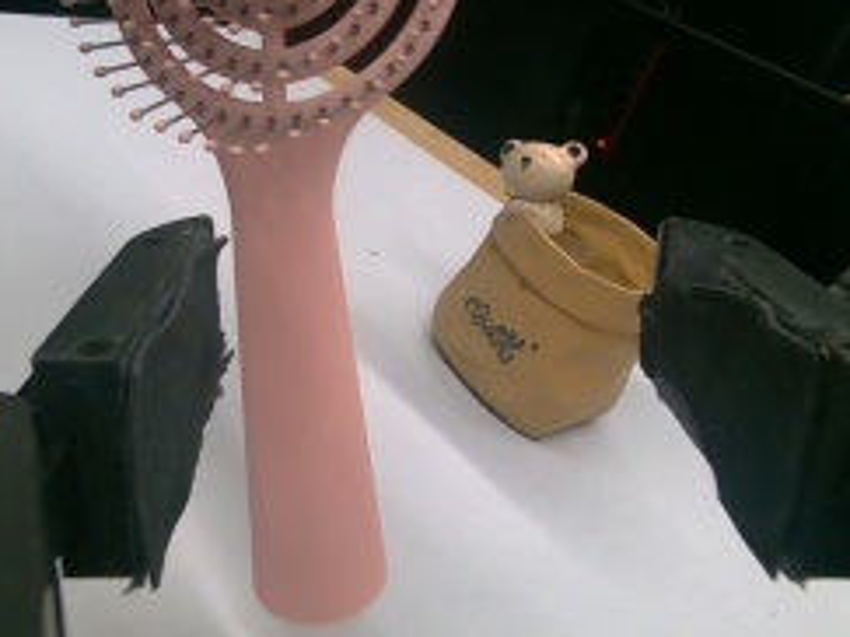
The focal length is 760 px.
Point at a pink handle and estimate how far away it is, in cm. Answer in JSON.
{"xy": [313, 481], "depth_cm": 15.8}
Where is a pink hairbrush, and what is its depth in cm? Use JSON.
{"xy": [253, 1], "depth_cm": 14.8}
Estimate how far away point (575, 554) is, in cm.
25.6
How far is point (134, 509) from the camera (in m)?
0.070
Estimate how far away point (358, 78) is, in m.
0.154
